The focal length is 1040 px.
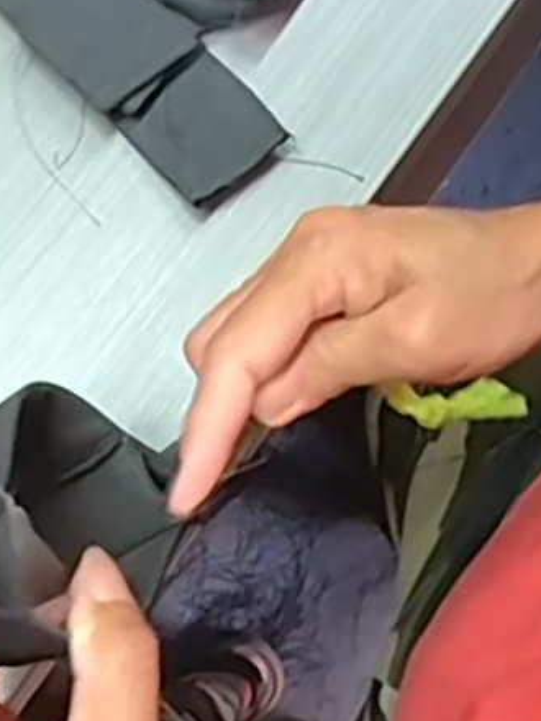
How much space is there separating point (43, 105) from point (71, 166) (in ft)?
0.086

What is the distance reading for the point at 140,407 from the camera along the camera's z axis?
369mm

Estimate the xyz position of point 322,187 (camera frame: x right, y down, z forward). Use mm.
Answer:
(19, -64, 383)

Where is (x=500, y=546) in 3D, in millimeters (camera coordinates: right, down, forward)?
(86, 68, 399)

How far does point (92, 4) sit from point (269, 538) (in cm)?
79.2

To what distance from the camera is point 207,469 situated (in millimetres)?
275

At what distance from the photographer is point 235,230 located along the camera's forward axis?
380 millimetres

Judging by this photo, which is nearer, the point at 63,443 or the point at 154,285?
the point at 63,443

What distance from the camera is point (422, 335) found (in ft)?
0.917

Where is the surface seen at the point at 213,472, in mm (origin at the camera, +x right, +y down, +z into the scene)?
(-15, 29, 276)

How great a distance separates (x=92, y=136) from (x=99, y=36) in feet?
0.120

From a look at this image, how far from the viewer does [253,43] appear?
38.9cm

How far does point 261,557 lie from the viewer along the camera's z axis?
1096mm

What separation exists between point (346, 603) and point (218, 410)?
0.859m

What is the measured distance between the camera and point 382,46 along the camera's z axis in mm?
394

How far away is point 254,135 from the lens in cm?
37.3

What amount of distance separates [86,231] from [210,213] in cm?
4.6

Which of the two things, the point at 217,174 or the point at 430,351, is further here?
the point at 217,174

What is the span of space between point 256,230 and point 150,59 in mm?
73

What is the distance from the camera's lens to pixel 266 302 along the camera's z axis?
0.283 meters
